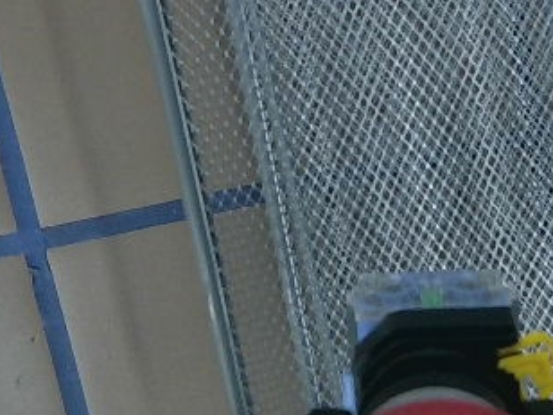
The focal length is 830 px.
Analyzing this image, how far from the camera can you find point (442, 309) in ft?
0.572

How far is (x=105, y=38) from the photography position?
0.370 meters

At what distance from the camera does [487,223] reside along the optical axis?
1.132ft

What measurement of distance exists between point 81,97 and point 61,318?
103 millimetres

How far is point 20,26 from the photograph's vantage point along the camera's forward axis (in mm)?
369

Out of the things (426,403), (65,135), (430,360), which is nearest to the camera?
(426,403)

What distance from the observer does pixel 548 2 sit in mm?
321

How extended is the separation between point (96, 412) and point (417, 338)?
0.278 meters

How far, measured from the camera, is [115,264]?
1.295 feet

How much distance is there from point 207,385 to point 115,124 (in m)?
0.131

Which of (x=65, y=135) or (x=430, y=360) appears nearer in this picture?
(x=430, y=360)

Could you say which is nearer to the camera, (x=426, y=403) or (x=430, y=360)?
(x=426, y=403)

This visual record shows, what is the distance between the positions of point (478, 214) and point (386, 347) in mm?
191

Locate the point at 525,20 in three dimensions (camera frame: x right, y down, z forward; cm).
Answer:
(10.0, -7.5, 32.3)

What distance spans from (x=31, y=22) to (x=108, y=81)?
41mm

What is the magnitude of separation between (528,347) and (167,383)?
25.3cm

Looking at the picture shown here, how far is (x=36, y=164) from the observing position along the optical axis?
383mm

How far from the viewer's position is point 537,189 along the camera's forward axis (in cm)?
33.8

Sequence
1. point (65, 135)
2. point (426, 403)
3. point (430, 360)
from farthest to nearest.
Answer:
1. point (65, 135)
2. point (430, 360)
3. point (426, 403)

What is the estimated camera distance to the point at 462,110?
336mm

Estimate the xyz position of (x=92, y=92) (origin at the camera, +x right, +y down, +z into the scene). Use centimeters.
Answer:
(-8.1, -5.1, 37.6)

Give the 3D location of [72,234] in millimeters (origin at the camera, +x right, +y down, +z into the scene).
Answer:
(-91, 12, 391)
